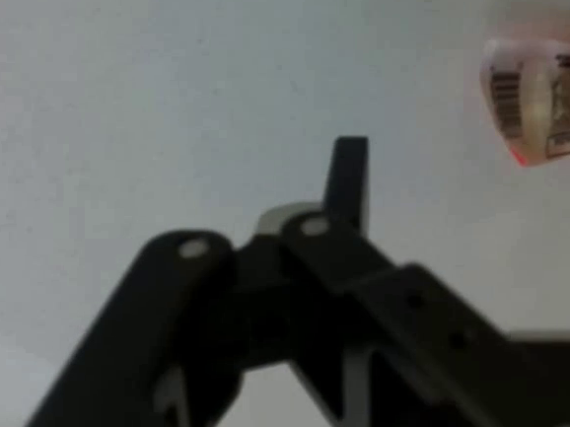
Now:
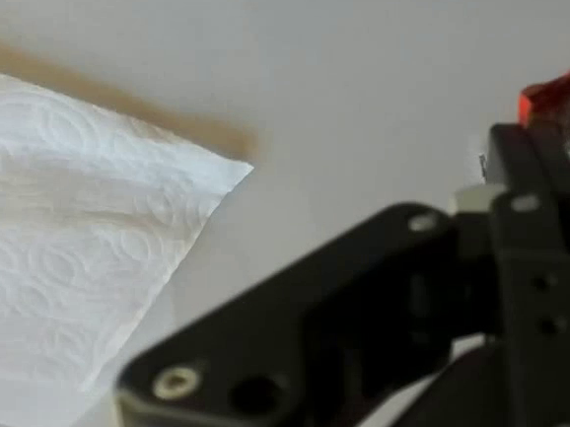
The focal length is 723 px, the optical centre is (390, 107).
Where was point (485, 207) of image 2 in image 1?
on the gripper
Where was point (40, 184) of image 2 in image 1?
out of view
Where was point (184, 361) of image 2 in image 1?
on the gripper
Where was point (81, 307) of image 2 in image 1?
out of view
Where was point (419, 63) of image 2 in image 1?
hidden
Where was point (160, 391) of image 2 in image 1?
on the gripper
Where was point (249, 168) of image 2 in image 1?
out of view
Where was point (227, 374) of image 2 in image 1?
on the gripper
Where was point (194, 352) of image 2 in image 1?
on the gripper
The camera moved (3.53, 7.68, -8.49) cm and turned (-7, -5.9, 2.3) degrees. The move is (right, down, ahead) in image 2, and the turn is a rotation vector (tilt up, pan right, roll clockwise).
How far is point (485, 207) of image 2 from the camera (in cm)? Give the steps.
In image 1: it moves with the camera, so can't triangulate
Estimated depth ≈ 13.4 cm
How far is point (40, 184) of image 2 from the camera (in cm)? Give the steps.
In image 1: out of view, so can't triangulate
Estimated depth ≈ 31.5 cm
